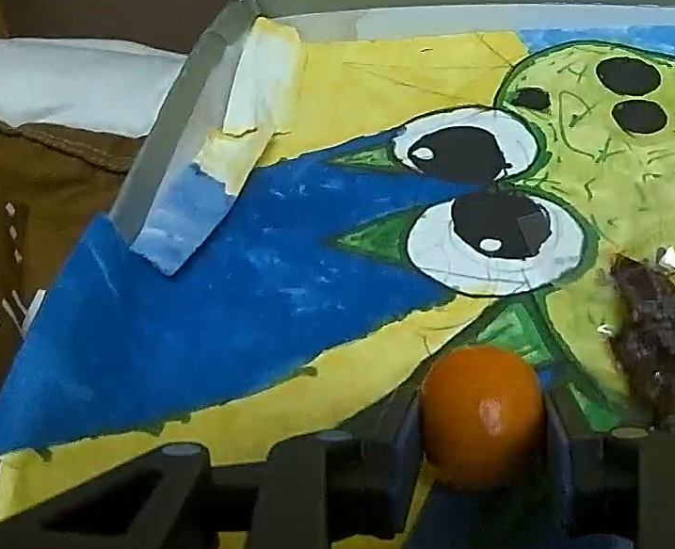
- Locate a small orange and estimate the distance from the camera (cm).
= (481, 413), 13 centimeters
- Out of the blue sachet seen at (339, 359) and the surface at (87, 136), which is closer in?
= not in this picture
